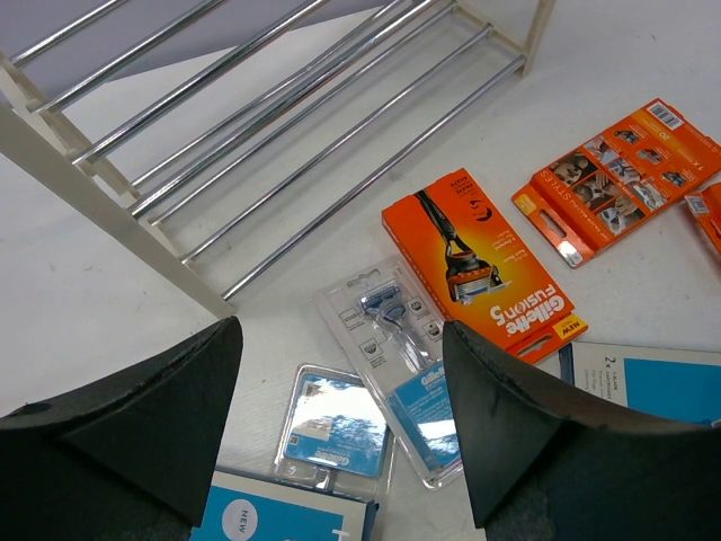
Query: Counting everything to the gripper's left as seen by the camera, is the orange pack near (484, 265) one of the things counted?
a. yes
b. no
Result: b.
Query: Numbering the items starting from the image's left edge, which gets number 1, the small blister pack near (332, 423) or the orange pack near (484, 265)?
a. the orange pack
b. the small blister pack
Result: b.
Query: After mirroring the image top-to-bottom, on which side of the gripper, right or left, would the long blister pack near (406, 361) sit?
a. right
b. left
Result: a.
